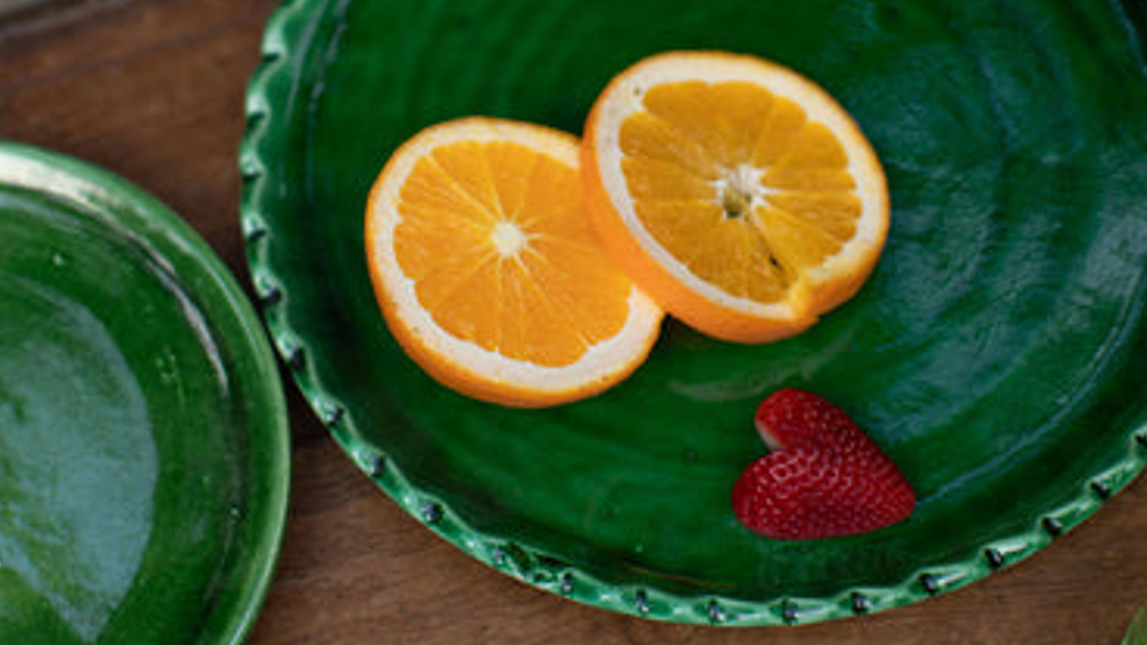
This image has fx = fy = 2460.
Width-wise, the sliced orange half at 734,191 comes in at 3in.
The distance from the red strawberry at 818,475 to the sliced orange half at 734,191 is 3in.
